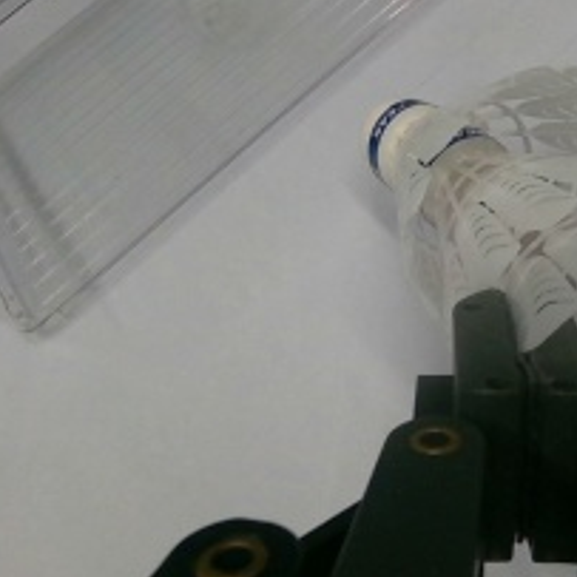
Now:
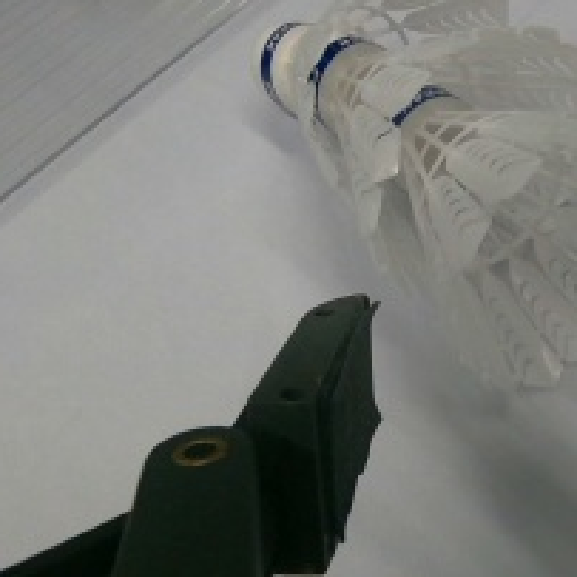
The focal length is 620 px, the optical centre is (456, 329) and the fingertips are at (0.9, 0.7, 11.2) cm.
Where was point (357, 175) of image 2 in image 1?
[456, 279]
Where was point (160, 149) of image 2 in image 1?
[268, 208]
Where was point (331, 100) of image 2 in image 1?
[437, 188]
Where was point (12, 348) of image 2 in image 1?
[128, 407]
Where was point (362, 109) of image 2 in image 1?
[481, 211]
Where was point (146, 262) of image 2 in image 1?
[249, 330]
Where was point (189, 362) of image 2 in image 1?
[280, 443]
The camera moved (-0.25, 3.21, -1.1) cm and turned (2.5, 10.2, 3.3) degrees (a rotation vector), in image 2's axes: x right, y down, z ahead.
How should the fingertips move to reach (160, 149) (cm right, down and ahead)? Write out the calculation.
In image 1: (268, 208)
Lens distortion: small
With the camera's turn undone = (268, 208) rotated by (-2.5, -10.2, -3.3) degrees = (135, 243)
Disparity in y = 243 - 149 = 94 px
Pixels from centre = 243 - 329 = -86 px
Depth = (focal length * move down - pixels from centre * move ahead) / disparity = (620 * 3.21 - (-86) * (-1.1)) / 94 = (1990.2 - 94.6) / 94 = 1895.6 / 94 = 20.2 cm
Right of the camera = (x - centre x) * depth / focal length = (160 - 456) * 20.2 / 620 = -9.6 cm
Down from the camera = (y - centre y) * depth / focal length = (149 - 329) * 20.2 / 620 = -5.9 cm
Offset = (right, down, depth) - fingertips = (-9.6, -5.9, 20.2) - (0.9, 0.7, 11.2) = (-10.5, -6.6, 9.0) cm
Would the fingertips close on that exact spot? no
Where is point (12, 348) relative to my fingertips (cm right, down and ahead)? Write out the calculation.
In image 1: (128, 407)
Lens distortion: small
With the camera's turn undone = (128, 407) rotated by (-2.5, -10.2, -3.3) degrees = (-26, 471)
Disparity in y = 471 - 348 = 123 px
Pixels from centre = 471 - 329 = 142 px
Depth = (focal length * move down - pixels from centre * move ahead) / disparity = (620 * 3.21 - 142 * (-1.1)) / 123 = (1990.2 - (-156.2)) / 123 = 2146.4 / 123 = 17.5 cm
Right of the camera ≈ -12.7 cm
Down from the camera ≈ 0.5 cm
Offset = (right, down, depth) - fingertips = (-12.7, 0.5, 17.5) - (0.9, 0.7, 11.2) = (-13.6, -0.2, 6.3) cm
Would the fingertips close on that exact spot? no
